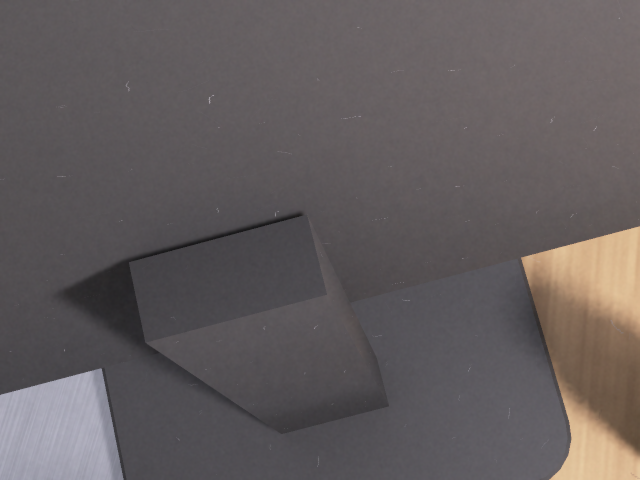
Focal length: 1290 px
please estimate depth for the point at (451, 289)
25.3 inches

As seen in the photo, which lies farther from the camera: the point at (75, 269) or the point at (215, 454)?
The point at (215, 454)

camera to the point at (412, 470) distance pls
24.6 inches

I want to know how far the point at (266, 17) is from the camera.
9.9 inches

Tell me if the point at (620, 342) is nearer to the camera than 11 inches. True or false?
False

